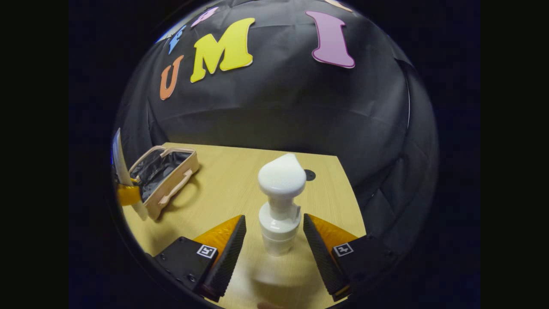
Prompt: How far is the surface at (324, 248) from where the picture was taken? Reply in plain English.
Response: The surface at (324, 248) sits 8.1 cm from the camera.

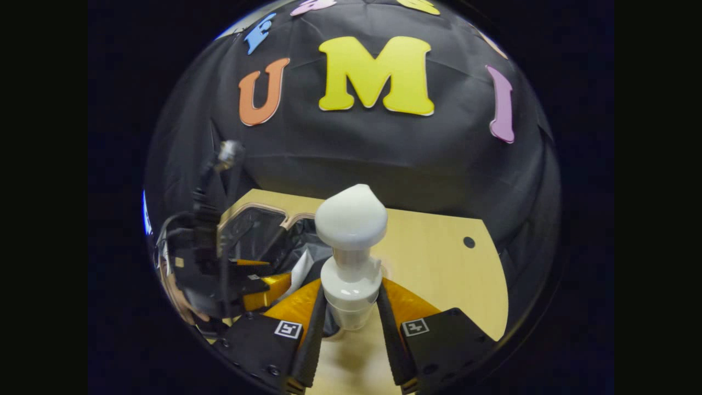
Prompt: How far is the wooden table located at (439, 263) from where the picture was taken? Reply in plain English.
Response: The wooden table located at (439, 263) sits 43.6 cm from the camera.

